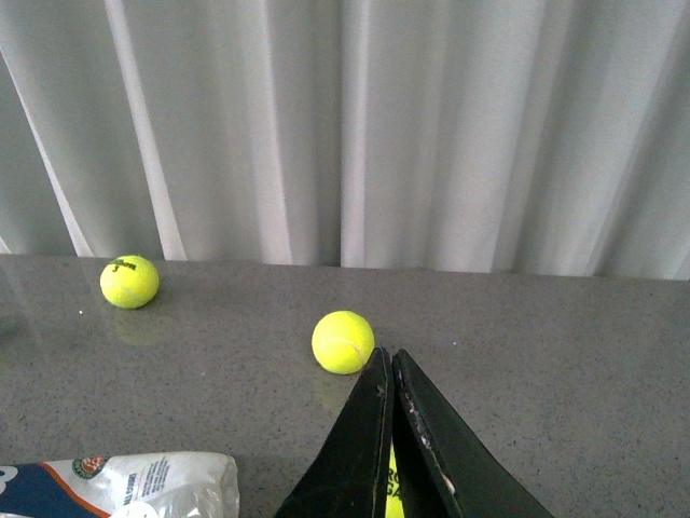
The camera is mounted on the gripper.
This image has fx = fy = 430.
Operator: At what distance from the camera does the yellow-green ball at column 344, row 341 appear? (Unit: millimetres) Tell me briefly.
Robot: The distance from the camera to the yellow-green ball at column 344, row 341 is 437 mm.
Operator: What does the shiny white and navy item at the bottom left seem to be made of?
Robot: It seems to be made of plastic.
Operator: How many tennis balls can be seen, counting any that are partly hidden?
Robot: There are three tennis balls, one of them mostly hidden by the gripper.
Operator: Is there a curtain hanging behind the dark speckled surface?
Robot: Yes, a pale grey curtain hangs behind it.
